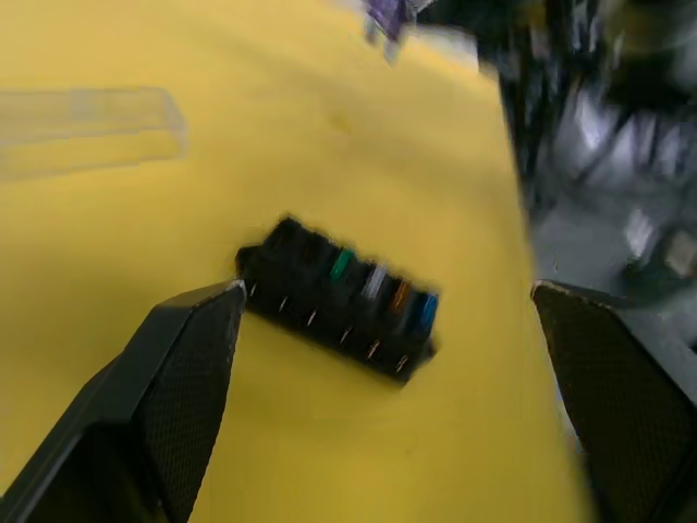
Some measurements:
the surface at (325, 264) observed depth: 19.4cm
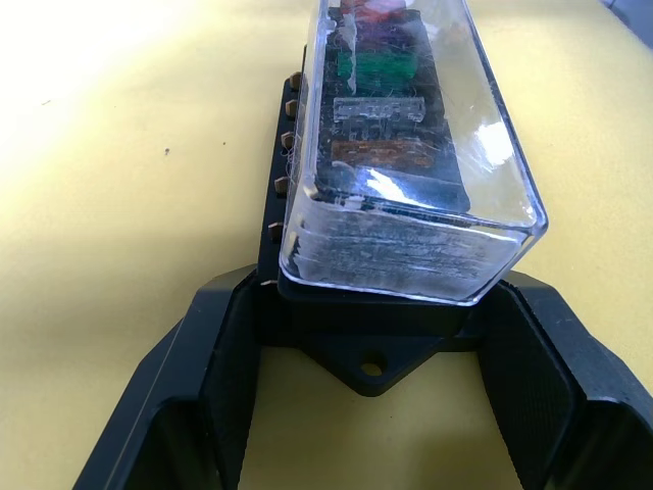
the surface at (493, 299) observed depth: 8.0cm
